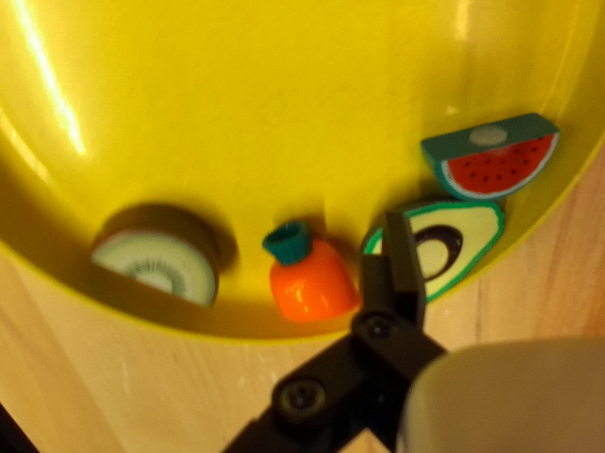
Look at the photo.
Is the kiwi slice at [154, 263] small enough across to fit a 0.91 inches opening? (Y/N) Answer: N
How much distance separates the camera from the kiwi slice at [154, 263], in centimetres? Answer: 18.9 centimetres
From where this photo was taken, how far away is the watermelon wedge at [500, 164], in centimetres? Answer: 19.3 centimetres
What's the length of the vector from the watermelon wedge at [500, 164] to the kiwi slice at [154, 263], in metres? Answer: 0.142 metres
